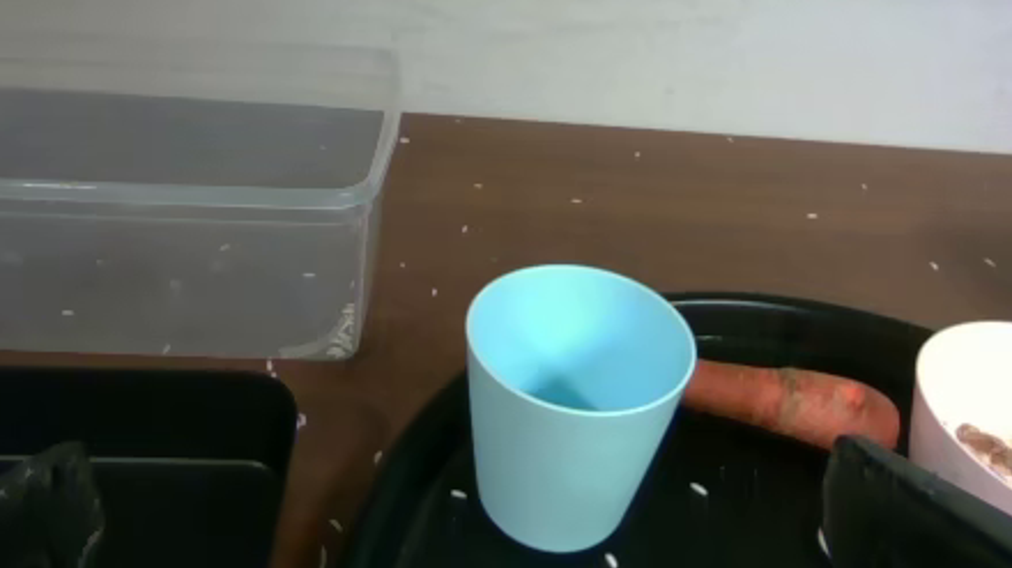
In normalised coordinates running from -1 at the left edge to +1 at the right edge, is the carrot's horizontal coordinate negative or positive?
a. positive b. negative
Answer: a. positive
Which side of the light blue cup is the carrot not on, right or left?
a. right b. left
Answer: b. left
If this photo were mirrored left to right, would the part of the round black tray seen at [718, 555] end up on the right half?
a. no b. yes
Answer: a. no
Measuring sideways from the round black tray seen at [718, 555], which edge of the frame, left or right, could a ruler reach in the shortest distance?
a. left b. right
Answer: b. right
